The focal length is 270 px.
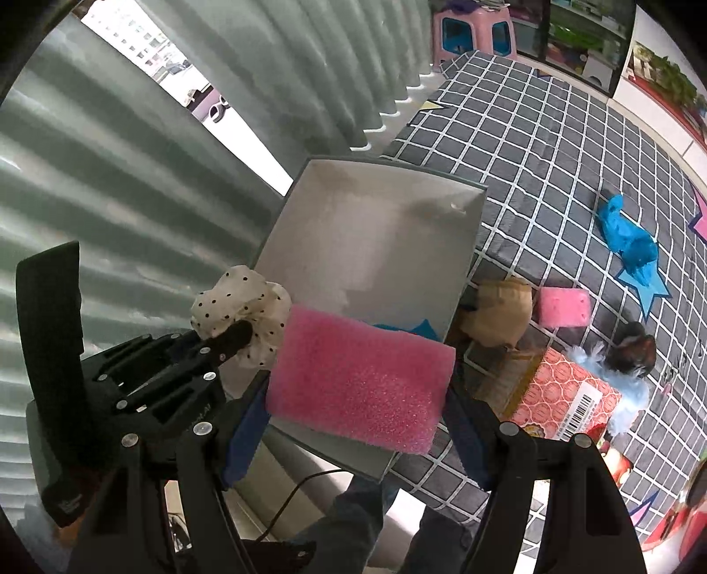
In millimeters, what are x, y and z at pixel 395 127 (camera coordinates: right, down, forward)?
(178, -701, 1038)

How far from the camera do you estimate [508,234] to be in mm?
291

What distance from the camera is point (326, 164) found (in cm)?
28.9

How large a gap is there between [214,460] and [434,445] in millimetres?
265

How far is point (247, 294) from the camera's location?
15.1 centimetres

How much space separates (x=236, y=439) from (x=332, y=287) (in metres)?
0.27

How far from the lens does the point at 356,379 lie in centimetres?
10.1

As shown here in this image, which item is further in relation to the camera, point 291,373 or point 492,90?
point 492,90

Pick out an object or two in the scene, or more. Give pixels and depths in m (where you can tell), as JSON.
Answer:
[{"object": "pink carton", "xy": [569, 402], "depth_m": 0.116}, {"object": "smaller pink sponge", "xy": [564, 306], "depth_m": 0.235}, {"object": "blue cloth", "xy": [630, 238]}, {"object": "pink foam block", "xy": [360, 384], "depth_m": 0.101}, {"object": "grid-pattern mat", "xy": [552, 155], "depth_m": 0.291}]

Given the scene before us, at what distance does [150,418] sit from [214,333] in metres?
0.07

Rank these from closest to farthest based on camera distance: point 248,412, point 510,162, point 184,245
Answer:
1. point 248,412
2. point 510,162
3. point 184,245

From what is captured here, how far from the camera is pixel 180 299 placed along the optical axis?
746 millimetres

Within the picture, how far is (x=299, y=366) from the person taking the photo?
104 millimetres

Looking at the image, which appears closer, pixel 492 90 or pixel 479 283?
pixel 479 283

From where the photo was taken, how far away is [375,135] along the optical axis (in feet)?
3.45

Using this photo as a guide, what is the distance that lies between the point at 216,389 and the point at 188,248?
0.73 metres

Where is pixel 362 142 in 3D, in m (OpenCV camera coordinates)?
(0.035, -0.602, 1.021)

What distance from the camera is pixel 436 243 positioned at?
31.3 centimetres
